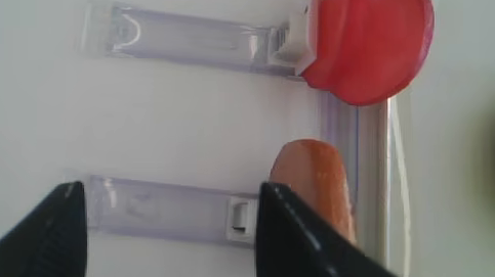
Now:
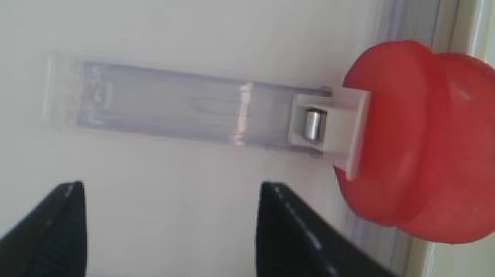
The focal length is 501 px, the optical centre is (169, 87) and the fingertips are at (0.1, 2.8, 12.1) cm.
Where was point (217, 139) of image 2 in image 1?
[214, 65]
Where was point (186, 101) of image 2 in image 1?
[188, 36]
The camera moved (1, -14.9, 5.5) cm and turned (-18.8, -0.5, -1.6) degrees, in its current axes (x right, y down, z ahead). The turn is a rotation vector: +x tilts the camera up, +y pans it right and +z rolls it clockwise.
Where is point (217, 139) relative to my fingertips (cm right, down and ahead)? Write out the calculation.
Match in image 1: (214, 65)
Lens distortion: small
Corrected for the turn = (214, 65) rotated by (18.8, 0.5, 1.6) degrees = (225, -107)
Parallax in y = -107 − 139 = -246 px
Pixels from centre = -107 − 87 = -194 px
Depth = (focal length × move down − pixels from centre × move ahead) / parallax = (501 × (-14.9) − (-194) × 5.5) / (-246) = (-7464.9 − (-1067)) / (-246) = -6397.9 / (-246) = 26.0 cm
Right of the camera = (x − centre x) × depth / focal length = (217 − 169) × 26.0 / 501 = 2.5 cm
Down from the camera = (y − centre y) × depth / focal length = (139 − 87) × 26.0 / 501 = 2.7 cm
From the fingertips = (right, down, depth) − fingertips = (2.5, 2.7, 26.0) − (0.1, 2.8, 12.1) = (2.4, -0.1, 13.9) cm
Would the fingertips close on that exact spot? no
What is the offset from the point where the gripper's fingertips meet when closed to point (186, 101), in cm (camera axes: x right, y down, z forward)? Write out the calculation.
Match in image 1: (188, 36)
Lens distortion: small
Corrected for the turn = (188, 36) rotated by (18.8, 0.5, 1.6) degrees = (198, -142)
Parallax in y = -142 − 101 = -243 px
Pixels from centre = -142 − 87 = -229 px
Depth = (focal length × move down − pixels from centre × move ahead) / parallax = (501 × (-14.9) − (-229) × 5.5) / (-243) = (-7464.9 − (-1259.5)) / (-243) = -6205.4 / (-243) = 25.5 cm
Right of the camera = (x − centre x) × depth / focal length = (186 − 169) × 25.5 / 501 = 0.9 cm
Down from the camera = (y − centre y) × depth / focal length = (101 − 87) × 25.5 / 501 = 0.7 cm
From the fingertips = (right, down, depth) − fingertips = (0.9, 0.7, 25.5) − (0.1, 2.8, 12.1) = (0.8, -2.1, 13.4) cm
Would the fingertips close on that exact spot? no
